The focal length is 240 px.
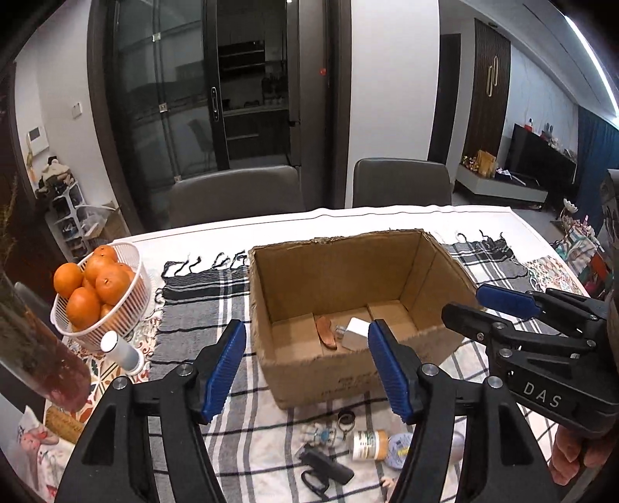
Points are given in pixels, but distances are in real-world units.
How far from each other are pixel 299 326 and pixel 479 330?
269 millimetres

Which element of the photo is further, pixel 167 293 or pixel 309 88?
pixel 309 88

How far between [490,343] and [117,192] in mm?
1817

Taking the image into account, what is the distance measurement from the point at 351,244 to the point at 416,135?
1423 millimetres

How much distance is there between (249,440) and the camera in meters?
0.229

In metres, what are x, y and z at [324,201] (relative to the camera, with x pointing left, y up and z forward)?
(-0.134, 0.469, 1.769)

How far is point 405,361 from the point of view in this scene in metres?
0.086

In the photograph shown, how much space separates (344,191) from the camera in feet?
4.887

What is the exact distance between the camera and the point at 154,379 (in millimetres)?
274

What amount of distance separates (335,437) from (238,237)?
1.480ft

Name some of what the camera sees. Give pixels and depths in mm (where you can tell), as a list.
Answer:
- yellow-capped bottle [368, 445]: 195 mm
- white cylinder [120, 351]: 252 mm
- white plug charger [356, 334]: 296 mm
- open cardboard box [321, 372]: 181 mm
- ring [345, 419]

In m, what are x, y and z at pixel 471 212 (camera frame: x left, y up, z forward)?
(-0.543, 0.167, 0.636)

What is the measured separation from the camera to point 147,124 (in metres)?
1.029

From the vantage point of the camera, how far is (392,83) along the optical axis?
3.344 ft

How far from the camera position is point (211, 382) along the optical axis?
78mm

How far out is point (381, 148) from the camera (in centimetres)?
130.7

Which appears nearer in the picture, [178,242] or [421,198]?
[178,242]

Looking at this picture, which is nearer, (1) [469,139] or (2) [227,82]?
(1) [469,139]
